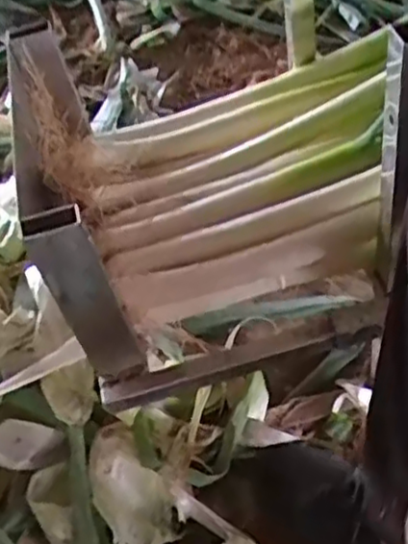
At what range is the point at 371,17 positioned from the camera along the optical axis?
4.592ft

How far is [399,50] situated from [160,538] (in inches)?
18.47

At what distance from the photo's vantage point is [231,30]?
4.542 ft

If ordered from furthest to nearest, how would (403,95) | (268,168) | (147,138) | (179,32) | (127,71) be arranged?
(179,32), (127,71), (147,138), (268,168), (403,95)

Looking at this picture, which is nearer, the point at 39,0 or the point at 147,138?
the point at 147,138

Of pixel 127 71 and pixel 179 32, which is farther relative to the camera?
pixel 179 32

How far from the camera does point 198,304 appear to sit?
600 millimetres

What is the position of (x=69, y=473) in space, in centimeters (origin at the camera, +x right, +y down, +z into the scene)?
(-12.4, 18.7, 63.9)

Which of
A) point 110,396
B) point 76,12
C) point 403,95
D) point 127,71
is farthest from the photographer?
point 76,12

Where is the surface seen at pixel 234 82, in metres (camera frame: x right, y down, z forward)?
(0.057, -0.350, 1.273)

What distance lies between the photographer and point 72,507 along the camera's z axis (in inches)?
24.53

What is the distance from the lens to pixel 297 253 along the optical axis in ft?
1.941

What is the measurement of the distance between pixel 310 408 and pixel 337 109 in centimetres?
31.1

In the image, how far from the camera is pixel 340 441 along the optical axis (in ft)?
2.327

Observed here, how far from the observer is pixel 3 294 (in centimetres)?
76.7

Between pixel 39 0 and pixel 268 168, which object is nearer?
pixel 268 168

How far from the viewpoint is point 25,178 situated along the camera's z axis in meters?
0.580

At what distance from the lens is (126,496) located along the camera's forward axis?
2.123 feet

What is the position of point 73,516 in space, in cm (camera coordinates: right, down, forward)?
(-11.7, 22.0, 62.0)

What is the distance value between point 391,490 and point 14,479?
14.90 inches

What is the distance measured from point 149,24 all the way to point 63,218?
1.086 m

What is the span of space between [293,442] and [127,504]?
0.175m

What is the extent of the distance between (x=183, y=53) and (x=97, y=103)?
0.899ft
